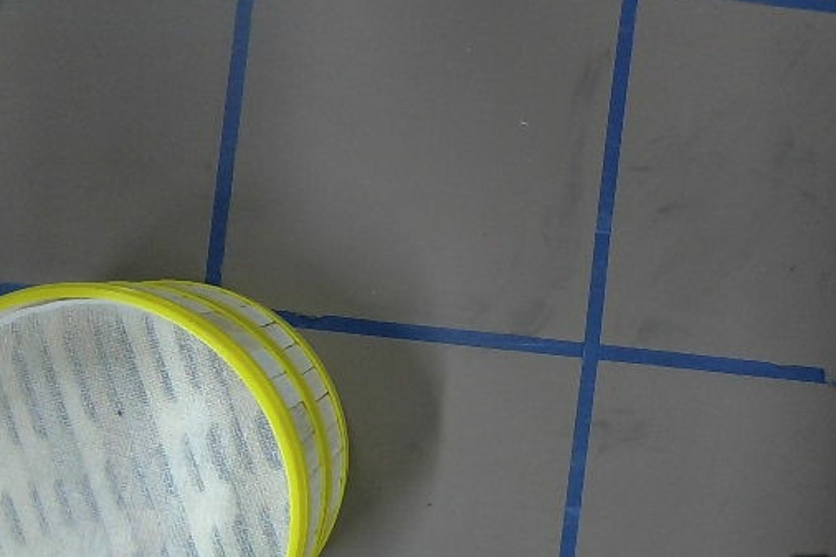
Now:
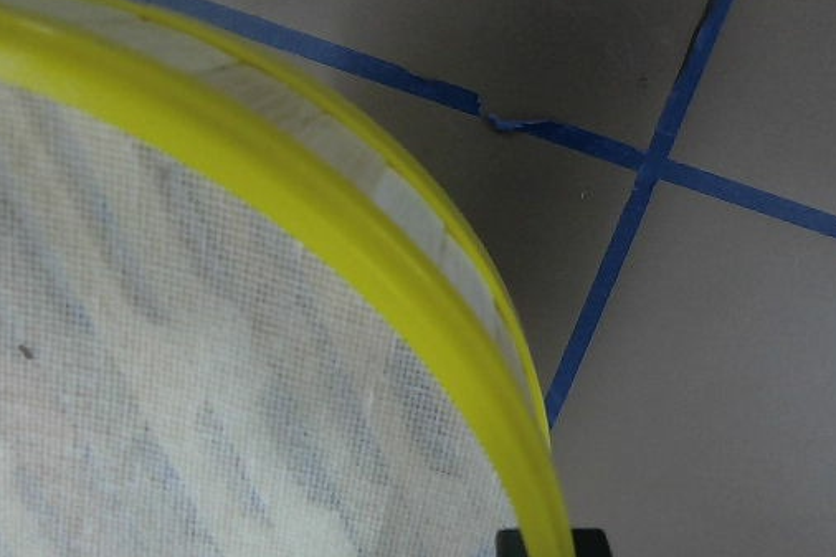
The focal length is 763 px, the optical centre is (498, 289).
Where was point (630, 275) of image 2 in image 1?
out of view
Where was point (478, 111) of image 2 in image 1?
[825, 380]
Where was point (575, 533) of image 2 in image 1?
on the gripper
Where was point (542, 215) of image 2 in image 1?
out of view
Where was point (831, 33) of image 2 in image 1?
out of view
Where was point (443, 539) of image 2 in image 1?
out of view
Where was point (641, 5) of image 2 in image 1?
out of view
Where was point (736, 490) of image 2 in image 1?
out of view
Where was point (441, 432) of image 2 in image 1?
out of view
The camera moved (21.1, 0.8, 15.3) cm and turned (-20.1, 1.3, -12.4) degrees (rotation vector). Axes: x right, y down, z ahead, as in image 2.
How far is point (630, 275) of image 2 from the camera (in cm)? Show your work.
In image 1: out of view, so can't triangulate
Depth by eye ≈ 37.2 cm
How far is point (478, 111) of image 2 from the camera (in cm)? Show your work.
In image 1: (825, 380)
Lens distortion: small
With the camera's turn undone = (825, 380) rotated by (20.1, -1.3, 12.4) degrees = (808, 178)
Parallax in x = 808 − 478 = 330 px
Pixels from centre = 808 − 498 = 310 px
Depth = (focal length × move right − pixels from centre × move ahead) ÷ parallax = (763 × 21.1 − 310 × 15.3) ÷ 330 = (16099.3 − 4743) ÷ 330 = 11356.3 ÷ 330 = 34.4 cm
